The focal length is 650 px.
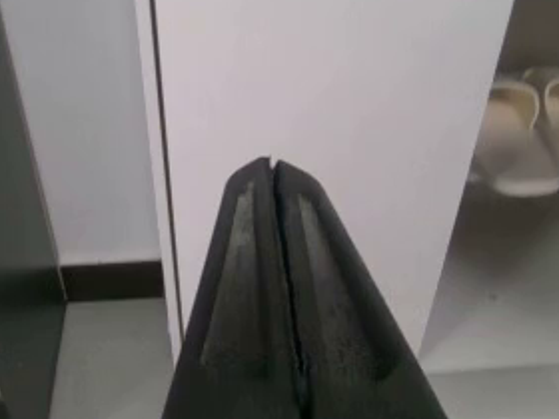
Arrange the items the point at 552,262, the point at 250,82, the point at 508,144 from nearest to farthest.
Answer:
the point at 250,82 < the point at 508,144 < the point at 552,262

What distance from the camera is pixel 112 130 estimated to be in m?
0.740

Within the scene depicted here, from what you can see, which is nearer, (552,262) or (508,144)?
(508,144)

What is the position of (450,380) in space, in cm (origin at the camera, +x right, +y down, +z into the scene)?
(19.8, 20.1, 80.4)

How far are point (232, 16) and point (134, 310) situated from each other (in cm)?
56.5

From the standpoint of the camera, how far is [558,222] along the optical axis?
83.2 cm

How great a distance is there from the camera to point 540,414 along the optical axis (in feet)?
2.587

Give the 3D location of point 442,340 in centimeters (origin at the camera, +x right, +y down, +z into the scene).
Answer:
(16.9, 13.8, 71.8)

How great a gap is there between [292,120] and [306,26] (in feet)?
0.226

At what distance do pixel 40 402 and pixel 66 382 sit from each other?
73 millimetres

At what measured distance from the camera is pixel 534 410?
792 mm

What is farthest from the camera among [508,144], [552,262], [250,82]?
[552,262]

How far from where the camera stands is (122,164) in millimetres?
771

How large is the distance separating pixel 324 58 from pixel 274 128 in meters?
0.060

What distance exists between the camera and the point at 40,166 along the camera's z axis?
755mm

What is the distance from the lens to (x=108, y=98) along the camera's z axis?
0.713 m

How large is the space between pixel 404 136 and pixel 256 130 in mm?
108

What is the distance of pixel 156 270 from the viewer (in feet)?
2.872

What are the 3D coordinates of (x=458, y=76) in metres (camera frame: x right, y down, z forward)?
(0.119, -0.090, 0.460)

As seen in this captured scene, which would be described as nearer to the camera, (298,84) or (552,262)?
(298,84)

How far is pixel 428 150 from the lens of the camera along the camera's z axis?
1.632ft

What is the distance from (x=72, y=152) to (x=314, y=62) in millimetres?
412
